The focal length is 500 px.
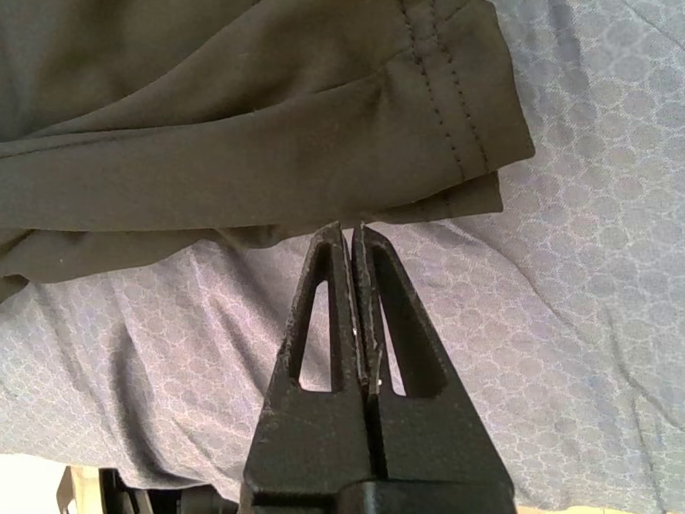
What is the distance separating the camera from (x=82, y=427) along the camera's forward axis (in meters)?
0.243

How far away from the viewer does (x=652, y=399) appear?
154mm

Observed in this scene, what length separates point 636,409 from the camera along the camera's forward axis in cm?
15.7

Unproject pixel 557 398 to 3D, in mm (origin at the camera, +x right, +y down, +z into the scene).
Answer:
(67, 45, 162)

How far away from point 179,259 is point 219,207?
0.162ft

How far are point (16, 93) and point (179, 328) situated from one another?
0.109 m

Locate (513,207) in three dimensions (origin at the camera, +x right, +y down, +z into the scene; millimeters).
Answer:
(50, -15, 152)

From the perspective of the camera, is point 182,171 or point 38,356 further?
point 38,356

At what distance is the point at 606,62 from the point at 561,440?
0.116 metres

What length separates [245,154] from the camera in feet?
0.460

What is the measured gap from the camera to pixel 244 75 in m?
0.139

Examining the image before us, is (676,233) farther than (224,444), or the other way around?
(224,444)

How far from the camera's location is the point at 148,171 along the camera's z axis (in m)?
0.147

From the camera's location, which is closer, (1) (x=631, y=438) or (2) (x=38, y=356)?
(1) (x=631, y=438)

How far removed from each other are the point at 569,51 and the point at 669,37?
0.022 m

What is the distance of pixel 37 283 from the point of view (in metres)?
0.212

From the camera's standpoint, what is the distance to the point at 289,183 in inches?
5.62

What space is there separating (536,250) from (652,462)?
0.266 feet

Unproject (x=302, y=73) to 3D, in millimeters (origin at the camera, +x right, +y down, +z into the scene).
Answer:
(-12, -52, 139)

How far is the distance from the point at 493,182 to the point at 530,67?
3.3 centimetres

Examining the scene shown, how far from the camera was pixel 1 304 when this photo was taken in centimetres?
22.0
